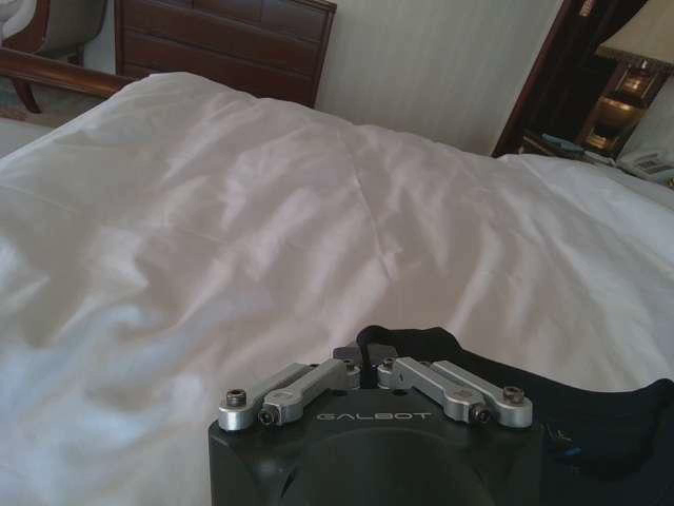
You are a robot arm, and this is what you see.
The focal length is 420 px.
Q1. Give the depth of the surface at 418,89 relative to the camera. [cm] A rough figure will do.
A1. The surface at 418,89 sits about 301 centimetres away.

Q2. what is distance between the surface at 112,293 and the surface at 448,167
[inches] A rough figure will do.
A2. That's roughly 32 inches.

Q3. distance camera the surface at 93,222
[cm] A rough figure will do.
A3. I'd estimate 44 centimetres.

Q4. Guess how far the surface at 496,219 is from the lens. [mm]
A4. Approximately 786 millimetres.

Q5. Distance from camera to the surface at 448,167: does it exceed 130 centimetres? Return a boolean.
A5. False

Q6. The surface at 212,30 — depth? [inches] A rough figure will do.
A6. 88 inches or so.

